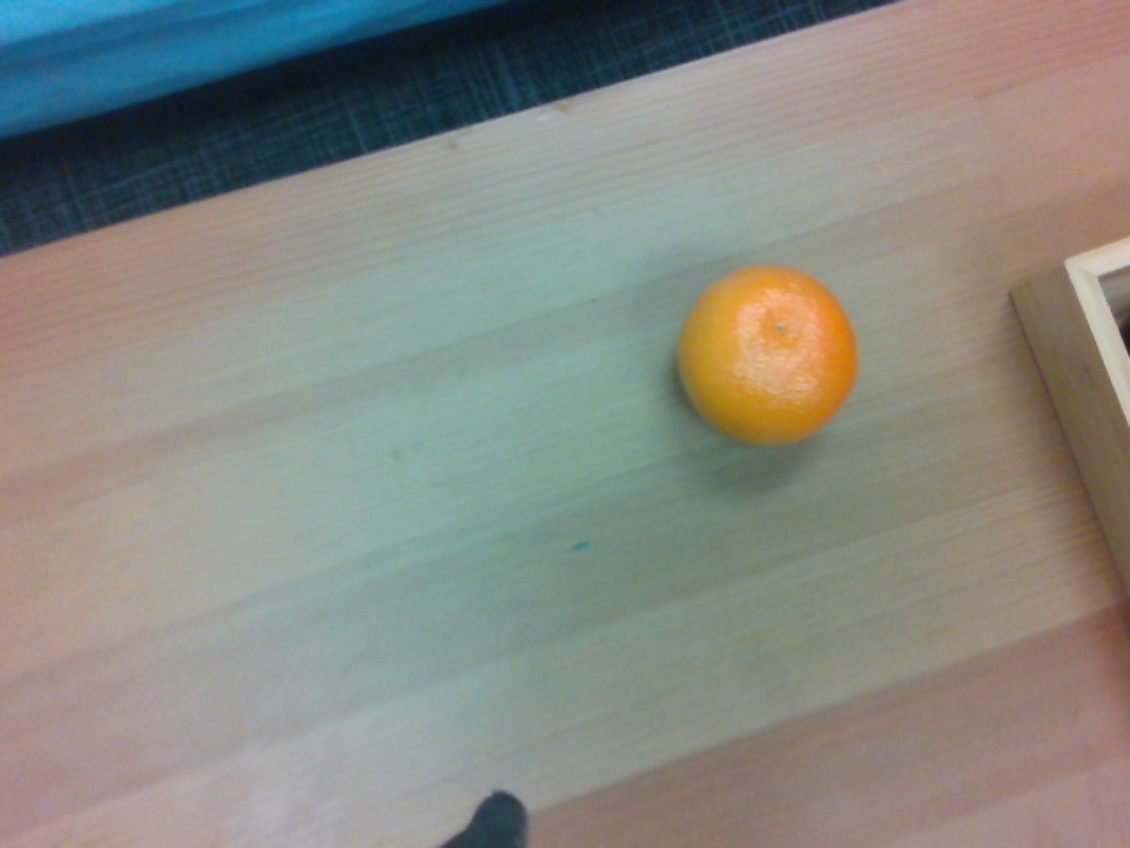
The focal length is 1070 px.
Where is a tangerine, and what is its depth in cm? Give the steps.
Location: (765, 354)
Opposite edges: (697, 299), (837, 410)
Span in pixels = sqrt((837 - 697)^2 + (410 - 299)^2) = 179 px
True span ≈ 5.1 cm
Depth = focal length * true span / span in pixels = 1070 * 5.1 / 179 = 30.5 cm
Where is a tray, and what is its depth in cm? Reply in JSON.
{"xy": [1086, 371], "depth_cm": 31.7}
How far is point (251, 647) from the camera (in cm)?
32.1
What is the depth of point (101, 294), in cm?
33.2
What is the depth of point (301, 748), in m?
0.317
